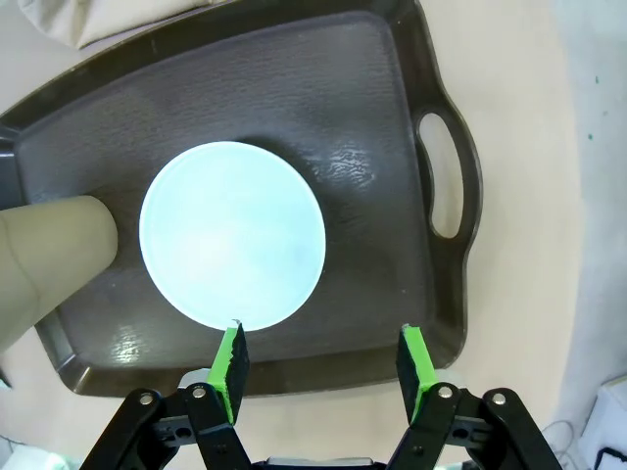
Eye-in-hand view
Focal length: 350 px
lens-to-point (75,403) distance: 32.9 centimeters.
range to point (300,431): 30.9 centimeters.
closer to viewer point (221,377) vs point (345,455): Point (221,377).
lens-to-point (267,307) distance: 21.0 centimeters.
